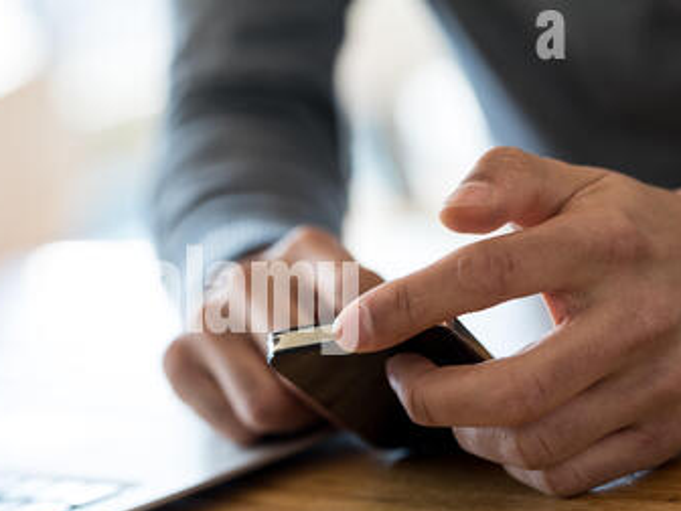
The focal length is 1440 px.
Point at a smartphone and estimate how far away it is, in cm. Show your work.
Location: (367, 380)
Edge pixels: (268, 363), (489, 357)
Size in the image = √((489 − 268)² + (363 − 357)²) = 221 px
Actual size ≈ 8.5 cm
Depth = focal length × actual size / size in the image = 1440 × 8.5 / 221 = 55.4 cm
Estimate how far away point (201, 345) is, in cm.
66.3
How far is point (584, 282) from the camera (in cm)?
50.7
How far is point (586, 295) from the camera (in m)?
0.51
